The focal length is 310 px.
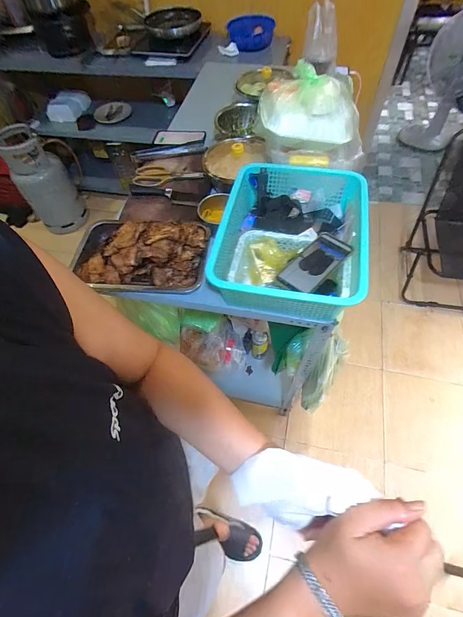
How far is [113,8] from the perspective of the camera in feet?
5.377

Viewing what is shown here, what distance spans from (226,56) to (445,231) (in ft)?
4.675

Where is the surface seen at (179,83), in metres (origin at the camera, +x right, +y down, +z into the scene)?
(-0.261, -1.130, 1.579)

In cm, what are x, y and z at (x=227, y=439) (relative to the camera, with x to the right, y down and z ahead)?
(-0.4, 15.6, 37.4)

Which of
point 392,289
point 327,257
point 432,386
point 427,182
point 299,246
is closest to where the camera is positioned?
point 327,257

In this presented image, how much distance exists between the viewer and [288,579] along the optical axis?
29.1 centimetres

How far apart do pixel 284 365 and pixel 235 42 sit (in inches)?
58.22

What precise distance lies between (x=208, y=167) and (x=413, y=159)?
2091mm

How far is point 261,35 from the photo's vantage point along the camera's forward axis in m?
1.419

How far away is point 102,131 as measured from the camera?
1.933 metres

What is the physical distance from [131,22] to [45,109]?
0.694 meters

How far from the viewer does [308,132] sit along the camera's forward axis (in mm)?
779

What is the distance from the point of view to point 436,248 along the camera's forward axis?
1689 millimetres

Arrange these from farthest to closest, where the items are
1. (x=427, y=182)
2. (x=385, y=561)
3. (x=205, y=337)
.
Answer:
1. (x=427, y=182)
2. (x=205, y=337)
3. (x=385, y=561)

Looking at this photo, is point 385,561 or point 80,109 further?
point 80,109

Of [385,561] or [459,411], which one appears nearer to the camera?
[385,561]

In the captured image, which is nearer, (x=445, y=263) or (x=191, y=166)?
(x=191, y=166)

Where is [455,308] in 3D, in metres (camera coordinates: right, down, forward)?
(1.137, -0.001, 1.598)

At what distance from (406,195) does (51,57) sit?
7.527 ft

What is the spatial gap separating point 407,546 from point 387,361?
1351mm

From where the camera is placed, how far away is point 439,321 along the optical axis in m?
1.583

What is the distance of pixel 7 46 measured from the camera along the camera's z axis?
1644 millimetres

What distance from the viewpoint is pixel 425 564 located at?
0.259 m
